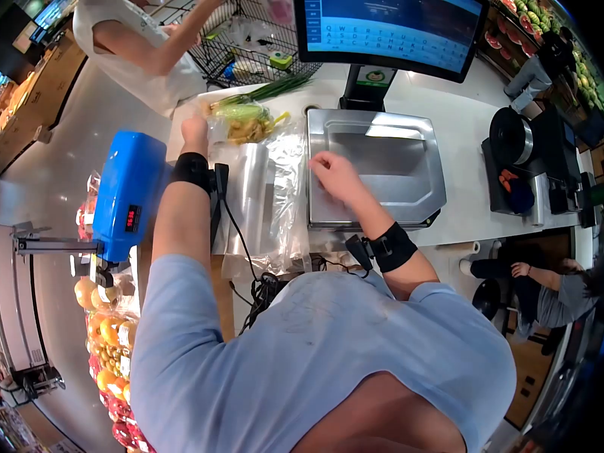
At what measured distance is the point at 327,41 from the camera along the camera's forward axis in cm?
32.7

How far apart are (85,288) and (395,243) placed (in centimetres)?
85.2

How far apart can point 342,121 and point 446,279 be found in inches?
56.74

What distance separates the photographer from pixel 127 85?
52.4 centimetres

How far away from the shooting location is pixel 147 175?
0.357 m

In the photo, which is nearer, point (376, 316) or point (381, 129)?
point (376, 316)

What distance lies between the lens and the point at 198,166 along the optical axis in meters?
0.371

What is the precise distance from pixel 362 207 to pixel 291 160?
35.8cm

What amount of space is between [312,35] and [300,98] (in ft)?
1.339

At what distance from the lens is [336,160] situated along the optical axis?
0.416 metres

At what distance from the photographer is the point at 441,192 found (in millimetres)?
513

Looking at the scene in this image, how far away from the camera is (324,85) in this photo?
0.712m

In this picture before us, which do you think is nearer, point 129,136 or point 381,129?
point 129,136

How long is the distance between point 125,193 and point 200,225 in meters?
0.164

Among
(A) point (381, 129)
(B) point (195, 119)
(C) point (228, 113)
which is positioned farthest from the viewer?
(C) point (228, 113)

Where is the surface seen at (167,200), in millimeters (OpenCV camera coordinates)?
(-204, -40, 312)

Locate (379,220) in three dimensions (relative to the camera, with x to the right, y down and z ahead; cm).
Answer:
(13.8, -1.0, 39.6)

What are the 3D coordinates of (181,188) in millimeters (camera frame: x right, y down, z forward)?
(-194, -61, 337)

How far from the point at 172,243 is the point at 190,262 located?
46mm

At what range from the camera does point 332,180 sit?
1.339 ft

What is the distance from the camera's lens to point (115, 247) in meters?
0.321

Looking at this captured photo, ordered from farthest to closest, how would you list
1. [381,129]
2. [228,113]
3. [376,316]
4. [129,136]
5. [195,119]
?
[228,113] > [381,129] > [195,119] > [129,136] > [376,316]

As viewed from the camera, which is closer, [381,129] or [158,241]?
[158,241]
